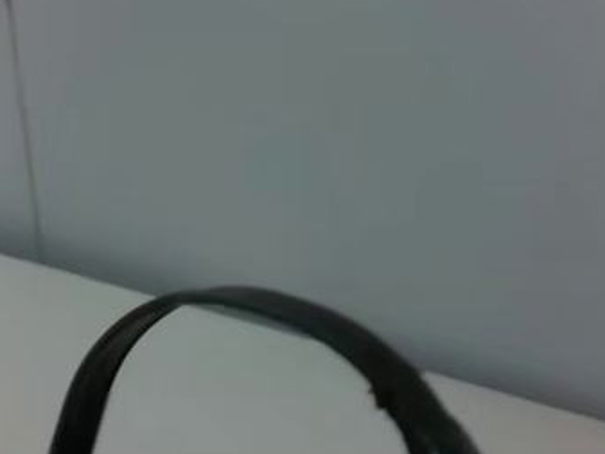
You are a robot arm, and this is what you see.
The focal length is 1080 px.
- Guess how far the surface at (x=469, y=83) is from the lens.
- Close to 47.2 centimeters.
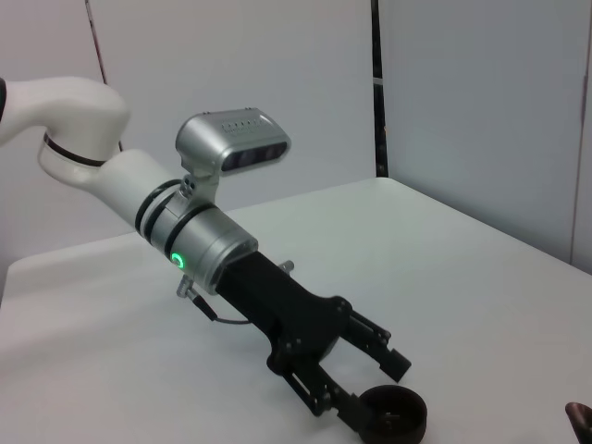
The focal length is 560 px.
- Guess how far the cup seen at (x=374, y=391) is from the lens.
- Close to 41.8 centimeters.
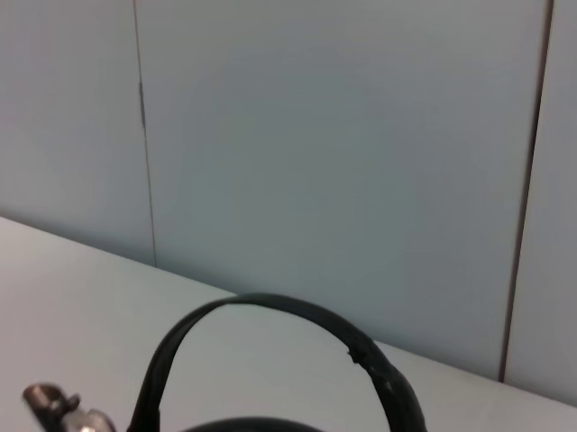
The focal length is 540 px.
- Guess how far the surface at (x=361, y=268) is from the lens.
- Close to 48.4 centimeters.
